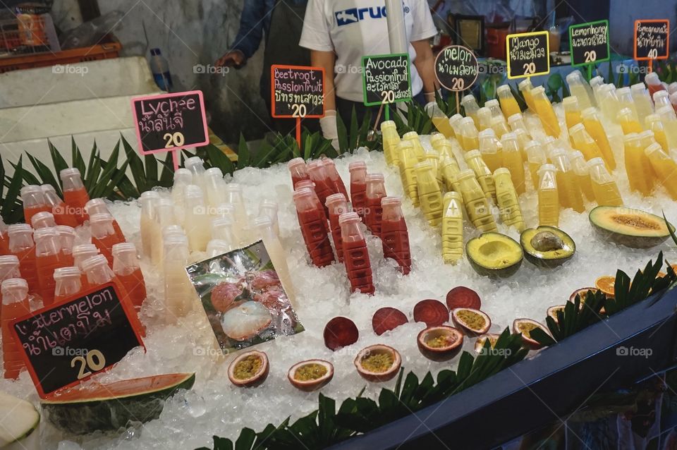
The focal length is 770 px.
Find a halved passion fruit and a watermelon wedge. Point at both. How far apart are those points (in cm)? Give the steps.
Halved passion fruit: at (310, 374), depth ≈ 103.2 cm
Watermelon wedge: at (113, 403), depth ≈ 97.8 cm
Gap across the image ≈ 25.2 cm
Depth gap = 103.2 - 97.8 = 5.4 cm
Straight-line distance = √(gap across the image² + depth gap²) = √(25.2² + 5.4²) = 25.8 cm
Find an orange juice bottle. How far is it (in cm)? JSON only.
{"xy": [75, 192], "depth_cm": 134.9}
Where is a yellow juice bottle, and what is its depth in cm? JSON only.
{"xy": [453, 228], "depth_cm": 126.8}
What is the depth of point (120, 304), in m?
1.04
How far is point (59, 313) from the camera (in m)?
1.01
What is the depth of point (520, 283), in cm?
121.6
